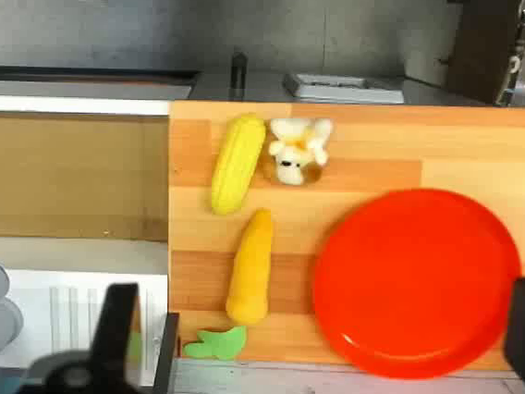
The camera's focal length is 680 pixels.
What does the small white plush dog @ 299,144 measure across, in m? 0.048 meters
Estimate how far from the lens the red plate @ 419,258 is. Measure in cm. 61.6 centimeters
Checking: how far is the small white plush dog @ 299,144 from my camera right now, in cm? 55.1 centimeters
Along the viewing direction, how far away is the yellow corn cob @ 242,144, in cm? 55.4 centimeters
